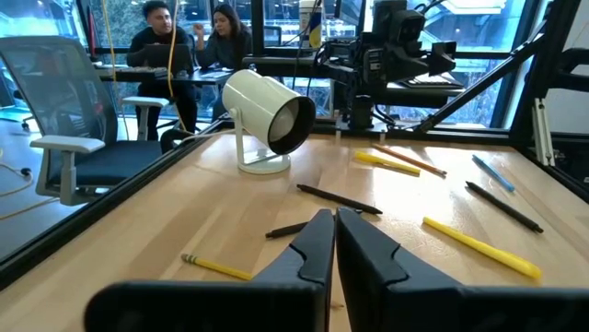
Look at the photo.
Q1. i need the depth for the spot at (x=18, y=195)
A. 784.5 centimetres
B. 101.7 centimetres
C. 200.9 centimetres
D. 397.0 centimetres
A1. C

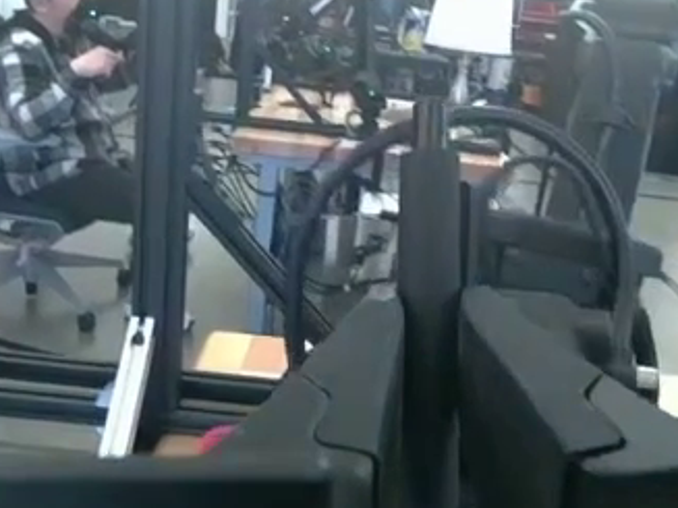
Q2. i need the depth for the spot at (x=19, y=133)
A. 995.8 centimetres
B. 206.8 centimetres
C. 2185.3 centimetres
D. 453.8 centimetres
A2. B

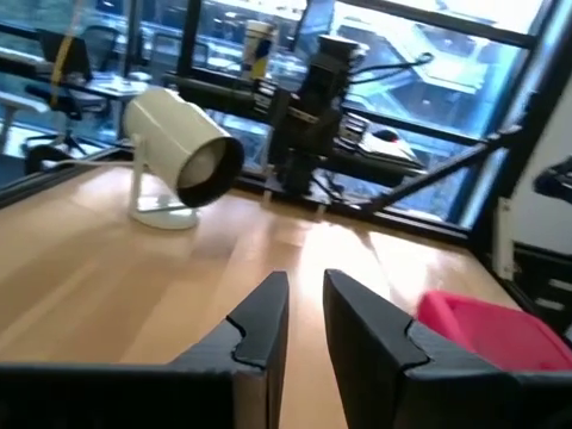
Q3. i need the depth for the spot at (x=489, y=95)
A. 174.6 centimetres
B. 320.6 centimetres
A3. B

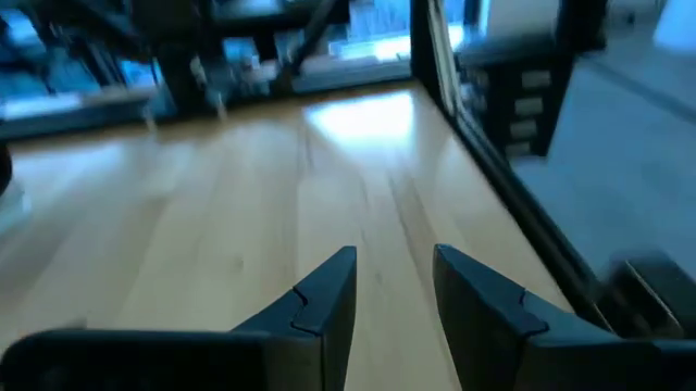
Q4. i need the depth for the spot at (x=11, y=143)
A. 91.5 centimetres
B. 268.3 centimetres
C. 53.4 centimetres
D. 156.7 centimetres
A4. C

